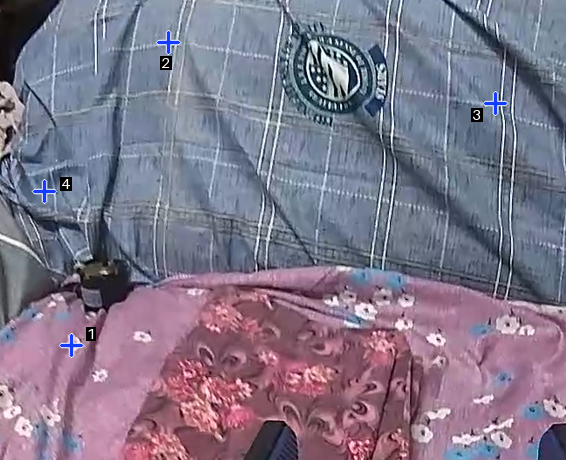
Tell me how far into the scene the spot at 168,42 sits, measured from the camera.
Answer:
721 mm
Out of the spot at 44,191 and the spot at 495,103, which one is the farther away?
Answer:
The spot at 44,191
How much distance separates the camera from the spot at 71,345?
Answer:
546 mm
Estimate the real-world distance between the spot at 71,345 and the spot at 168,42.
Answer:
423 mm
